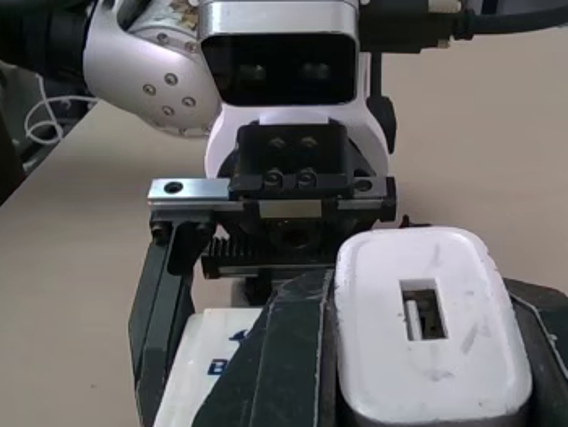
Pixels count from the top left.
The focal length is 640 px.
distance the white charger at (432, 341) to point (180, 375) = 81 mm
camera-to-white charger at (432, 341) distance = 74 mm
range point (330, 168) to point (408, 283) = 103 mm
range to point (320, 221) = 188 mm
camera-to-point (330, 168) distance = 183 mm
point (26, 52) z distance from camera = 284 mm
